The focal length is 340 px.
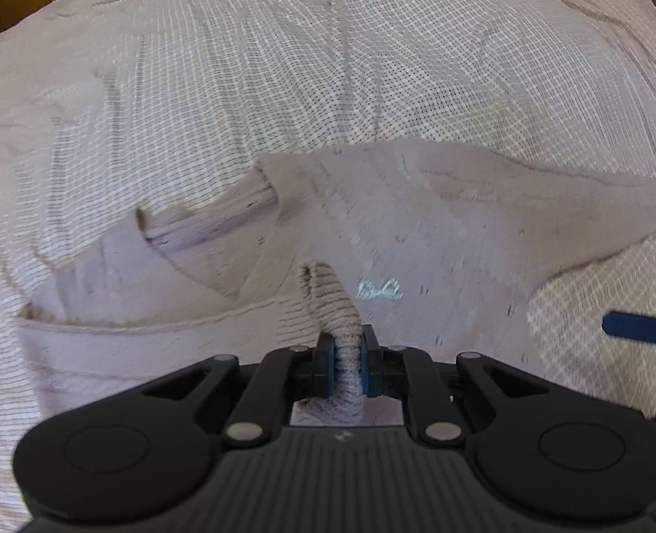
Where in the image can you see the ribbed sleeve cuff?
[334,303]

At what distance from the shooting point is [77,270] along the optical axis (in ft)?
0.91

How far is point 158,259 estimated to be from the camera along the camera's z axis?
0.925ft

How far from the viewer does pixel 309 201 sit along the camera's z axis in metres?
0.30

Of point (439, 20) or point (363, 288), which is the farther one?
point (439, 20)

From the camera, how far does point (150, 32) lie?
1.380 ft

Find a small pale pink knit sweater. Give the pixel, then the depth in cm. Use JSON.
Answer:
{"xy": [431, 225], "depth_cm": 28.8}

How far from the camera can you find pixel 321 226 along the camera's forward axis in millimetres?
289

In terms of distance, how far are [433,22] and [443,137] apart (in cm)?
22.0

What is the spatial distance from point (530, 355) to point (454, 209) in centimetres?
15.0

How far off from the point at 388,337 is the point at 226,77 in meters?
0.35

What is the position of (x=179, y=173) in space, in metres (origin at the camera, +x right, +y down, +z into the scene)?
(-0.151, -0.093, 0.321)

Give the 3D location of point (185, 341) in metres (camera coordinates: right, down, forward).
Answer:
(-0.113, 0.060, 0.253)

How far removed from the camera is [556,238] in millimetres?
295

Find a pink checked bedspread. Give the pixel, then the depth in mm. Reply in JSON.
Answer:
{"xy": [202, 83], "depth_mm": 366}

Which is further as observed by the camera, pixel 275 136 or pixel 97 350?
pixel 275 136

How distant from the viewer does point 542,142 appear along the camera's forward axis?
32.6 cm

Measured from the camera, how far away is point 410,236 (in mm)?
285

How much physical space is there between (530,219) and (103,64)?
0.64 m
